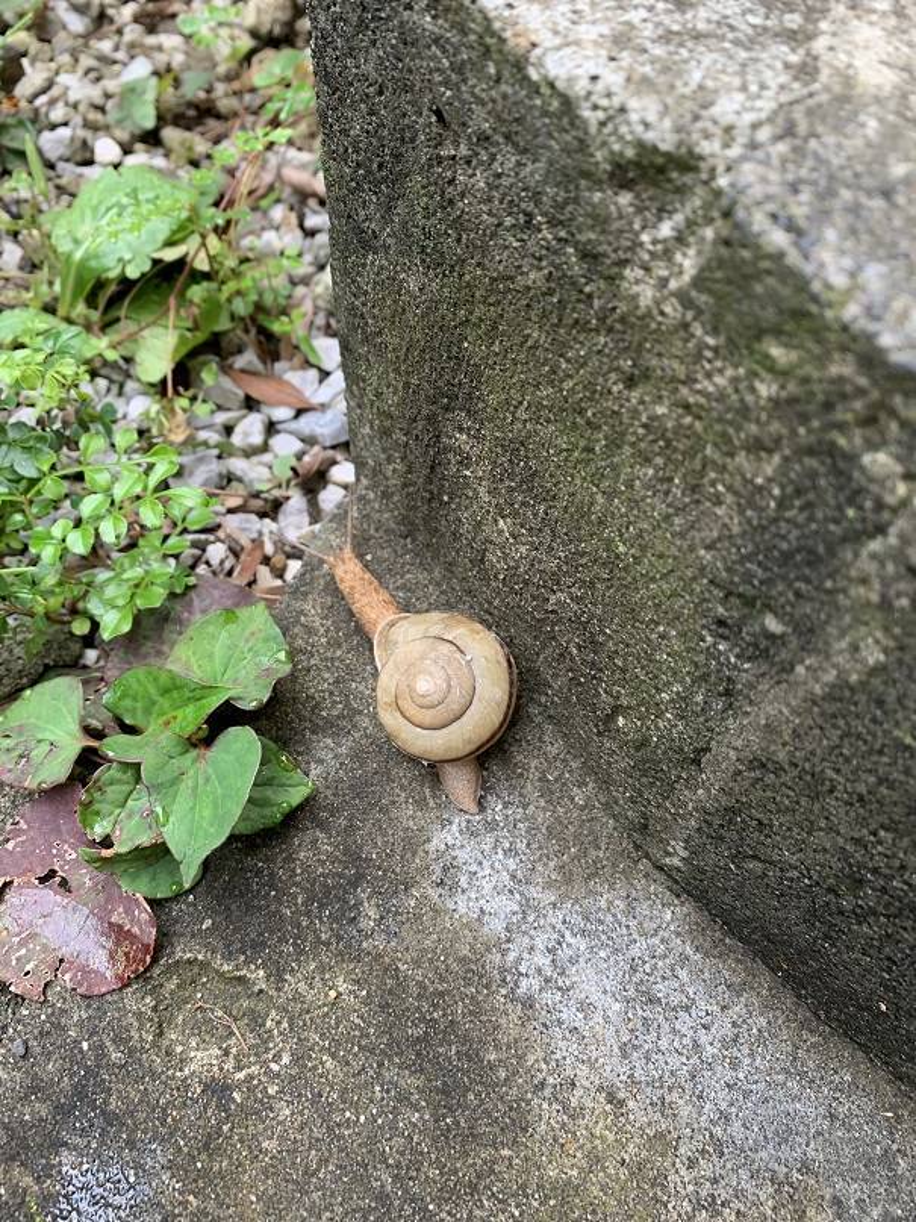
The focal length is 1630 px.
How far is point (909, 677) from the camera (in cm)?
30.3
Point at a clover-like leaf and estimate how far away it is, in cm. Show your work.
Position in the image: (200, 791)
Endpoints: (182, 880), (224, 730)
Size in pixels = sqrt((224 - 182)**2 + (880 - 730)**2) = 156 px
Actual size ~ 3.7 cm
Depth = focal length * actual size / size in pixels = 1630 * 3.7 / 156 = 38.7 cm
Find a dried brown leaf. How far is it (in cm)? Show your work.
Position in the image: (270, 389)
Endpoints: (226, 371), (315, 406)
Size in pixels = sqrt((315 - 226)**2 + (406 - 371)**2) = 96 px
Actual size ~ 3.1 cm
Depth = focal length * actual size / size in pixels = 1630 * 3.1 / 96 = 52.6 cm
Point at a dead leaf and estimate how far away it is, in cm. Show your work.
Position in the image: (171, 624)
Endpoints: (105, 668), (235, 582)
Size in pixels = sqrt((235 - 105)**2 + (668 - 582)**2) = 156 px
Actual size ~ 4.2 cm
Depth = focal length * actual size / size in pixels = 1630 * 4.2 / 156 = 43.9 cm
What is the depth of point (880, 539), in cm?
29.5
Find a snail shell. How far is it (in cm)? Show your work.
Position in the image: (442, 685)
Endpoints: (411, 615), (474, 754)
Size in pixels = sqrt((474 - 411)**2 + (754 - 615)**2) = 153 px
Actual size ~ 3.7 cm
Depth = focal length * actual size / size in pixels = 1630 * 3.7 / 153 = 39.4 cm
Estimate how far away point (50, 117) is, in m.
0.572
